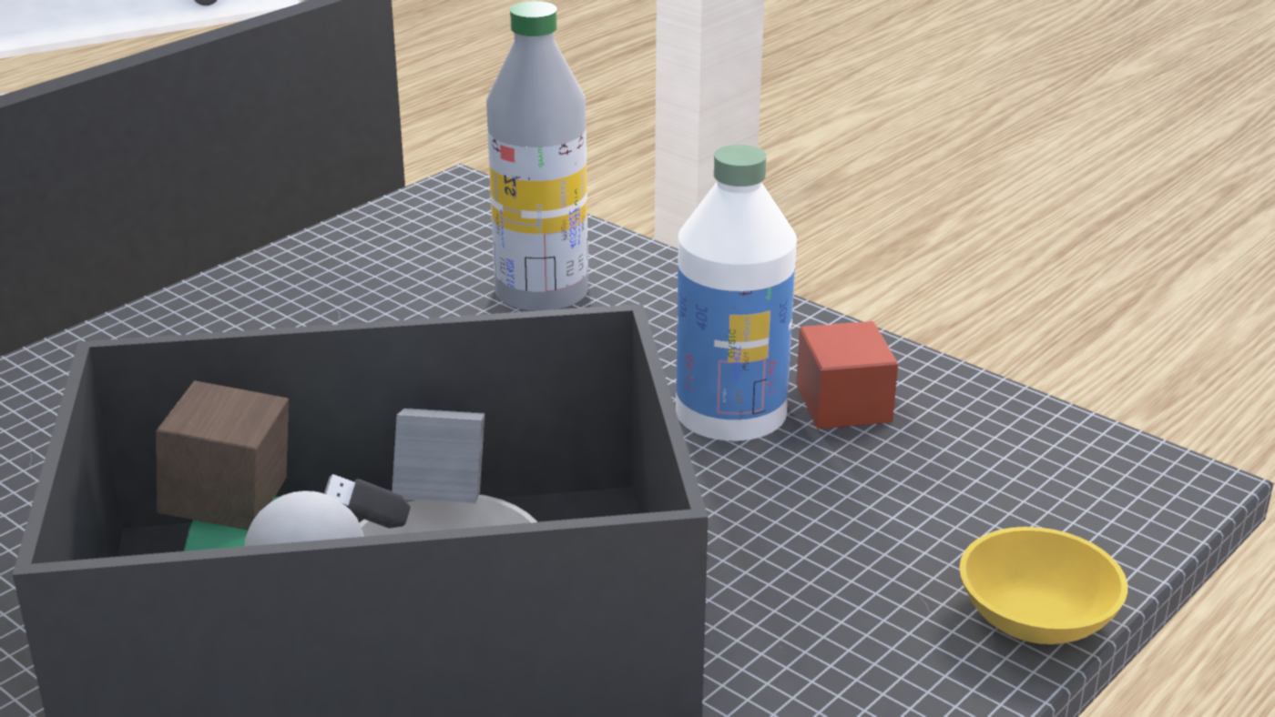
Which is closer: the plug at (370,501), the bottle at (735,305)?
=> The plug.
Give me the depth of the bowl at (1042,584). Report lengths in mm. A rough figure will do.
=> About 899 millimetres.
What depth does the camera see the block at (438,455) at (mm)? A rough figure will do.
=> About 868 millimetres.
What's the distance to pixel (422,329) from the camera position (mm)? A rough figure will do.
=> About 906 millimetres.
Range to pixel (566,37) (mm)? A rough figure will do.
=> About 3711 millimetres.
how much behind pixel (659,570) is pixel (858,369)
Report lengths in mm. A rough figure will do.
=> About 252 millimetres.
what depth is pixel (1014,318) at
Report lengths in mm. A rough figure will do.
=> About 2626 millimetres.
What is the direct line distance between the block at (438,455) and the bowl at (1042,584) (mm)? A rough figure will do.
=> About 327 millimetres.
